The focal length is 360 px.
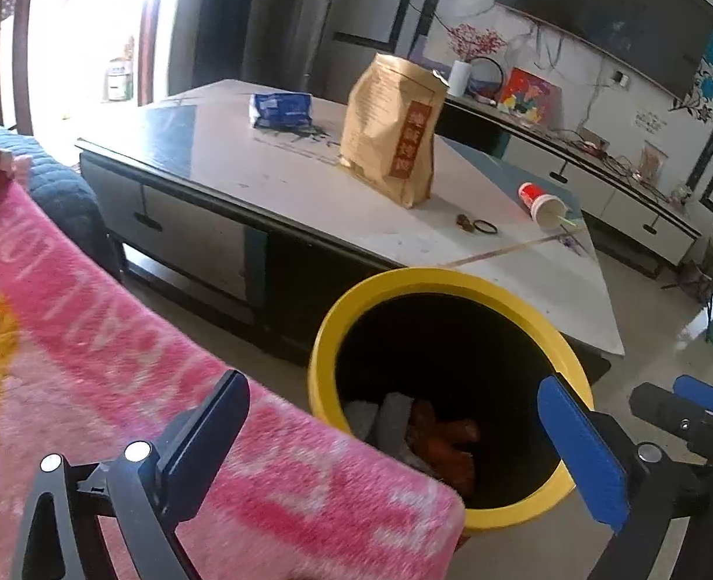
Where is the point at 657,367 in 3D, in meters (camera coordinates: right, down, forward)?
(1.316, 0.362, 1.143)

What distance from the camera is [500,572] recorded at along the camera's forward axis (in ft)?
1.83

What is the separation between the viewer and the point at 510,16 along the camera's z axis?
1.42 metres

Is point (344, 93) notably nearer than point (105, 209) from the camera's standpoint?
No

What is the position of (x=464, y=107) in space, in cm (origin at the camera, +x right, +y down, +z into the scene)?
(51.3, -89.5, 153.4)

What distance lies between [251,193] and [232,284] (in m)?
0.22

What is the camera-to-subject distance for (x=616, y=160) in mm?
1624

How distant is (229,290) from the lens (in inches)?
29.41

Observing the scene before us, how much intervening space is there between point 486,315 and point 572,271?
0.37 metres

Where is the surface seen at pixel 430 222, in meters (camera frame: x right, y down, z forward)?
(0.131, -0.120, 0.624)

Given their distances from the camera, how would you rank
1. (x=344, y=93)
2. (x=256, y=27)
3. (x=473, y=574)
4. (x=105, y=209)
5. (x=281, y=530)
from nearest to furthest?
(x=281, y=530)
(x=473, y=574)
(x=105, y=209)
(x=256, y=27)
(x=344, y=93)

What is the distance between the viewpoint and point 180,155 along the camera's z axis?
0.65 metres

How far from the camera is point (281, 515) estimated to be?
14.5 centimetres

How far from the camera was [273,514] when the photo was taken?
0.476 feet

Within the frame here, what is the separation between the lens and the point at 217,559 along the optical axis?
121 millimetres

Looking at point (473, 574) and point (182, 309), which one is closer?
point (473, 574)

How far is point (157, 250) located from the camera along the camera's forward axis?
2.521ft

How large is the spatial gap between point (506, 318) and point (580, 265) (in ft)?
1.32

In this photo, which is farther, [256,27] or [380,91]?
[256,27]

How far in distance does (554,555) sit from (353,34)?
2.59m

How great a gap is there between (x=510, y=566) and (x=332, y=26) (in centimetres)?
253.2

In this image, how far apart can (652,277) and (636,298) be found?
0.35 metres

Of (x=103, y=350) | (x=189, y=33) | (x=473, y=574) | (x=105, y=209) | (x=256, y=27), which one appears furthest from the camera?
(x=256, y=27)
